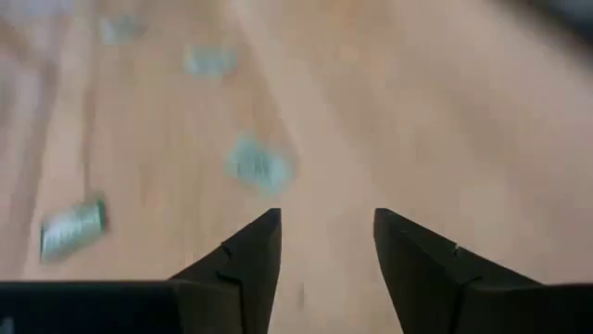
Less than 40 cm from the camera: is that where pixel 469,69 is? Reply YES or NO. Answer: YES
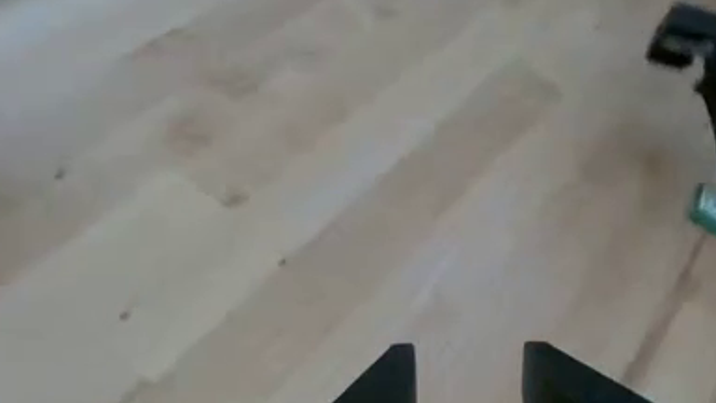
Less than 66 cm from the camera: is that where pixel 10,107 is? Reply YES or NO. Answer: YES
